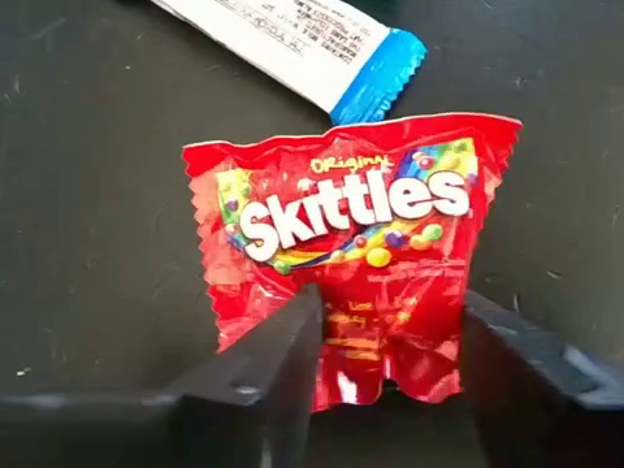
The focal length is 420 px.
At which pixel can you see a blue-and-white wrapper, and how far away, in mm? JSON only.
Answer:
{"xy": [302, 47], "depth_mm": 106}

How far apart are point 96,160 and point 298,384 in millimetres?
80

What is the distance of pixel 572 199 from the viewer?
106 millimetres

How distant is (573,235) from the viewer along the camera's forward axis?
10.5 cm

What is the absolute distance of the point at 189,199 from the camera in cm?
11.1

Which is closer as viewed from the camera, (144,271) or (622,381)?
(622,381)

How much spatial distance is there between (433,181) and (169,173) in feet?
0.223

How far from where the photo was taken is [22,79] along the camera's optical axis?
0.382ft

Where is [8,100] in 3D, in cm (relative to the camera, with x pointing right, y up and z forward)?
(-8.1, 3.6, 11.6)

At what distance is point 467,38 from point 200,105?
0.241 feet

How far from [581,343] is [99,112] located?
139 mm

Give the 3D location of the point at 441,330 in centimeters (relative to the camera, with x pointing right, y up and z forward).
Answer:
(2.8, -2.1, 8.9)

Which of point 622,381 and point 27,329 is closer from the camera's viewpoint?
point 622,381

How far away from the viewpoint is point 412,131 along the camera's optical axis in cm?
8.6

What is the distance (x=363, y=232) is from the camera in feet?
0.292

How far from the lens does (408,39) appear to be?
106 mm

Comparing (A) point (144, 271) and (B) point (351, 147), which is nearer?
(B) point (351, 147)

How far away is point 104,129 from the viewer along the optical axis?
11.4cm
